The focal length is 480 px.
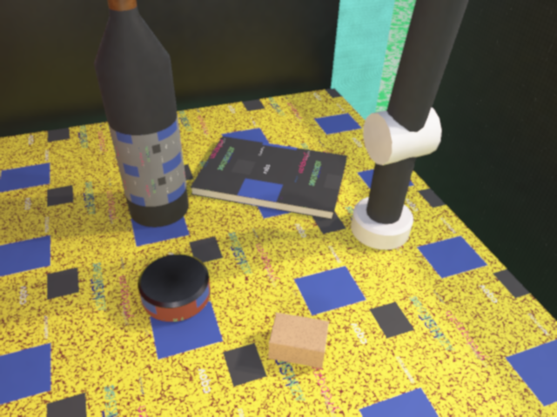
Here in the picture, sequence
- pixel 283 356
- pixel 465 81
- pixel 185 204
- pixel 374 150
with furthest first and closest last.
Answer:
pixel 465 81 → pixel 185 204 → pixel 374 150 → pixel 283 356

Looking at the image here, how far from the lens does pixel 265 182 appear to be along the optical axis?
0.75 m

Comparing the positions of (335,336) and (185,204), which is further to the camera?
(185,204)

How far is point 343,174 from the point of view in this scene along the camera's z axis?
0.80m

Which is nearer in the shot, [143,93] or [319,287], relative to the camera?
[143,93]

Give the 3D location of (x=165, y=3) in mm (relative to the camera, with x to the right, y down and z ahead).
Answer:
(-199, -362, 850)

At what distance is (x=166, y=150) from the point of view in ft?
2.04

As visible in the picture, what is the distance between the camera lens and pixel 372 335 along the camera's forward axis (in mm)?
562

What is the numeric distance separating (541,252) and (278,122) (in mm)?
541

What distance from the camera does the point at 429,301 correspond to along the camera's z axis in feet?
1.98

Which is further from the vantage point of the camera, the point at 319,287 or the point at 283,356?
the point at 319,287

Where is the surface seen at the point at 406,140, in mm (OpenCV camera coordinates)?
(149, -79, 559)

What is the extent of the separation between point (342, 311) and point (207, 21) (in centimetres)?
60.2

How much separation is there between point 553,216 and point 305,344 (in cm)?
56.6

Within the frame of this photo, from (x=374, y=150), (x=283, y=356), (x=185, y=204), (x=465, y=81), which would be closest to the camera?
(x=283, y=356)

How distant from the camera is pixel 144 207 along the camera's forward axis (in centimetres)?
66.9

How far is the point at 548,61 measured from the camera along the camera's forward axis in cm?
77.8

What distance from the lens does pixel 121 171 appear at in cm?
64.7

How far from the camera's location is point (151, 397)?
49.9cm

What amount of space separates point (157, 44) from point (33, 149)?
404 millimetres

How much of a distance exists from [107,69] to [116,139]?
3.77 inches

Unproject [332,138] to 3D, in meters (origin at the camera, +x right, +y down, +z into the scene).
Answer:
(0.100, -0.129, 0.884)

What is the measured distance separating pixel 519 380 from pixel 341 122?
55.8 cm
